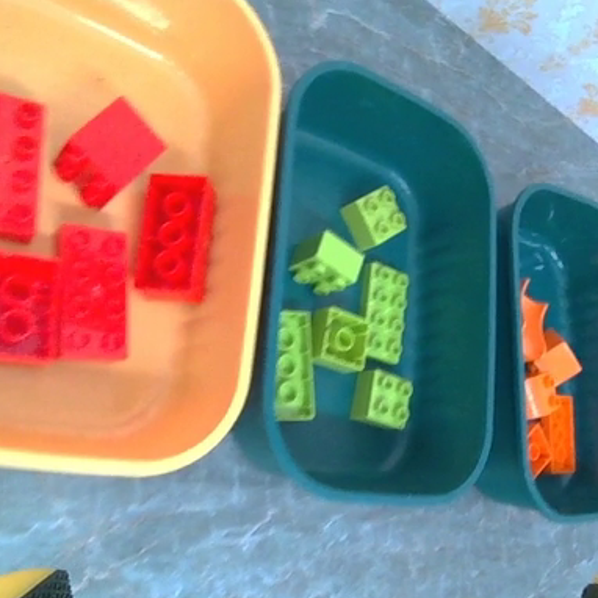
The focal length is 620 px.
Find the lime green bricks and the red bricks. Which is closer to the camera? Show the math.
Lime green bricks: at (349, 332), depth: about 37.8 cm
Red bricks: at (66, 234), depth: about 28.8 cm
Comparison: 28.8 < 37.8
Answer: red bricks
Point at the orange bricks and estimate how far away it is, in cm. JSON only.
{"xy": [548, 395], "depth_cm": 47.9}
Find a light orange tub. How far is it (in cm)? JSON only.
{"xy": [244, 105], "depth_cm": 32.8}
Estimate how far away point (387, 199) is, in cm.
41.1
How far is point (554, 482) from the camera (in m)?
0.51
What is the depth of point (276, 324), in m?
0.30
